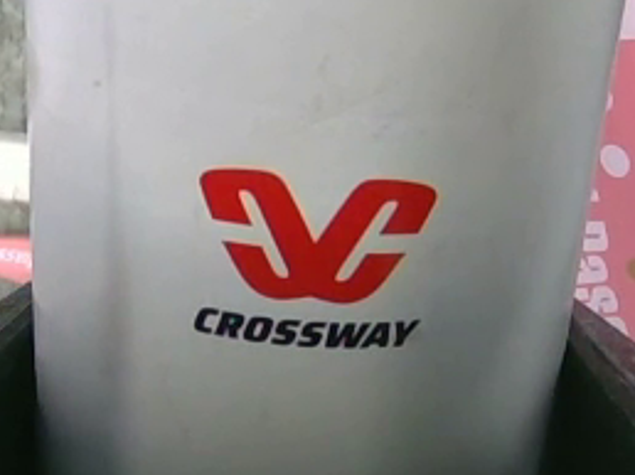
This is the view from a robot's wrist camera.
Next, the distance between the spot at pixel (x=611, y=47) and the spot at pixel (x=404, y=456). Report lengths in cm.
4.5 cm
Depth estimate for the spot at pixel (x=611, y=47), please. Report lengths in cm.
9.3 cm
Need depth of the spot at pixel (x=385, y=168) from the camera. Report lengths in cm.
8.1 cm
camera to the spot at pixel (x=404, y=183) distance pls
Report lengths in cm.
8.2 cm
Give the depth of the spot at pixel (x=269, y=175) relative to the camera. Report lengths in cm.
8.1 cm
